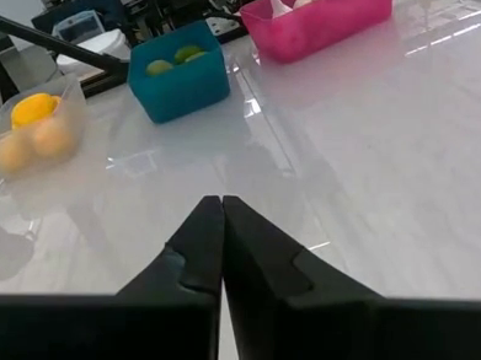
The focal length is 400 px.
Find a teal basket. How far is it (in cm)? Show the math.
Position in the image: (181, 80)
Edges: (132, 91), (222, 55)
Span in the image = √((222 − 132)² + (91 − 55)²) = 97 px
Real span ≈ 11.8 cm
Distance = focal length × real span / span in the image = 400 × 11.8 / 97 = 48.7 cm
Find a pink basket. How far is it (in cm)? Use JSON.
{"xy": [320, 6], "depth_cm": 49.8}
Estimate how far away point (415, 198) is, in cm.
26.7
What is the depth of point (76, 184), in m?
0.465
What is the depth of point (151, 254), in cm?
31.7
